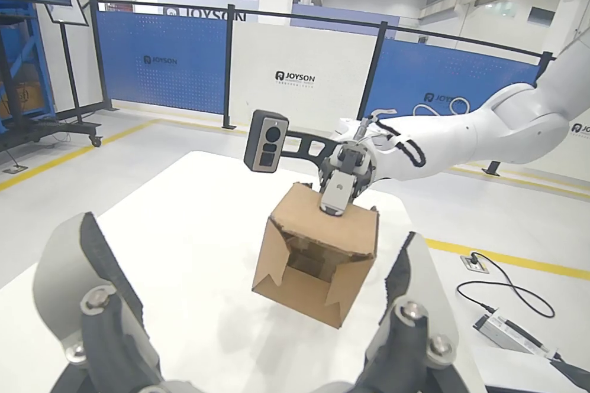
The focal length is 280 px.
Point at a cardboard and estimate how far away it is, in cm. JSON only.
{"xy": [315, 264], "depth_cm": 23.7}
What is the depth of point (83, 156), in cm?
218.0
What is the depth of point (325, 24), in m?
3.777
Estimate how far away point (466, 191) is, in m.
2.508
